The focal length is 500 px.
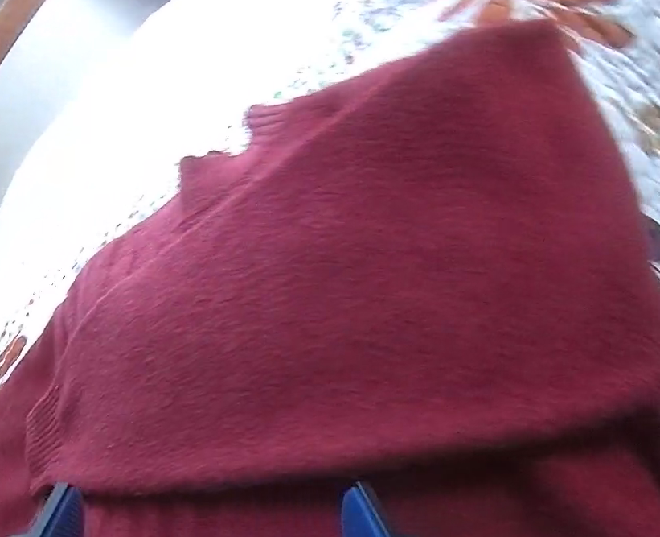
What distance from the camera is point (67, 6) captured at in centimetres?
150.5

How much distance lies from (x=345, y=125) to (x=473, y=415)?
0.140 metres

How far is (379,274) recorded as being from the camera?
0.193 meters

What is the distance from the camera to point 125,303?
26.1cm

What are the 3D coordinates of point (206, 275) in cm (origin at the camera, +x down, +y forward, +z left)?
(0.3, 23.2, 6.0)

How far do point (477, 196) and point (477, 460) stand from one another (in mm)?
98

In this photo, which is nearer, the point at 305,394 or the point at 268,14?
the point at 305,394

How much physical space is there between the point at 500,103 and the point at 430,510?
0.161 metres

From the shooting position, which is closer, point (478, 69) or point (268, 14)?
point (478, 69)

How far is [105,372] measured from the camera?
0.831 feet

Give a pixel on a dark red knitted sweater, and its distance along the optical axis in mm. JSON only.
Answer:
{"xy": [371, 342], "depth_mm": 185}

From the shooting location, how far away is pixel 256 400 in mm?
195

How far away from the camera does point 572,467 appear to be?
141 mm

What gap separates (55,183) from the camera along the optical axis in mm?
1028

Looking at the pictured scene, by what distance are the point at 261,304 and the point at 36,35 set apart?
1.966m

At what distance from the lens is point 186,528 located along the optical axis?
0.190 m

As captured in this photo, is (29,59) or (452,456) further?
(29,59)

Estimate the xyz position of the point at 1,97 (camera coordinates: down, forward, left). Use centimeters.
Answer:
(-82.9, 165.6, 131.2)
